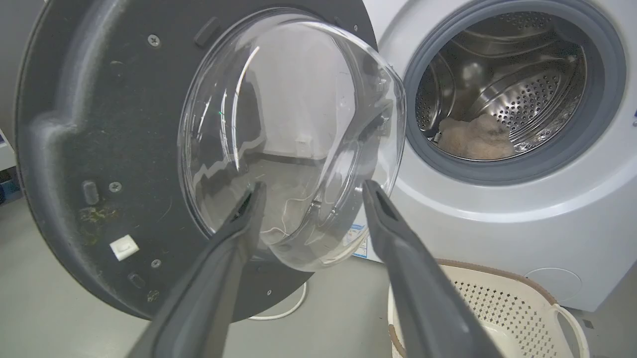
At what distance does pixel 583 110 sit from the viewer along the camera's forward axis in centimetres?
39.1

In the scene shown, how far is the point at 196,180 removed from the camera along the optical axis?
0.21m

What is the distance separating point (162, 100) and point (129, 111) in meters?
0.02

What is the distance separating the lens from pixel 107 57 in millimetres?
153

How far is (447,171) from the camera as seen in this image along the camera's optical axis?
0.52 metres

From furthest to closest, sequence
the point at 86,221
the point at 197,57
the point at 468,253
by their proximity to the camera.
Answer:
the point at 468,253 → the point at 197,57 → the point at 86,221

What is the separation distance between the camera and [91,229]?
16.7 centimetres

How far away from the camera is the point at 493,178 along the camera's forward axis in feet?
1.58

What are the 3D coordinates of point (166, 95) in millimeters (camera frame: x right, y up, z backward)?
(-117, 60, -184)

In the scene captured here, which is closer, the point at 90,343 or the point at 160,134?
the point at 160,134

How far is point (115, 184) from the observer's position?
172 millimetres

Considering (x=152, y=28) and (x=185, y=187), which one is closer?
(x=152, y=28)

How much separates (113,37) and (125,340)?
2.480 feet

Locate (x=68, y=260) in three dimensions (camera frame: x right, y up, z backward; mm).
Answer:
(-178, -62, -164)

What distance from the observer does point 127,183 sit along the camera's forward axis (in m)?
0.18

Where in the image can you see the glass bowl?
(294, 138)

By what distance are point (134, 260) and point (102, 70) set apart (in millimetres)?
145

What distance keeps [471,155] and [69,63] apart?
2.426 ft
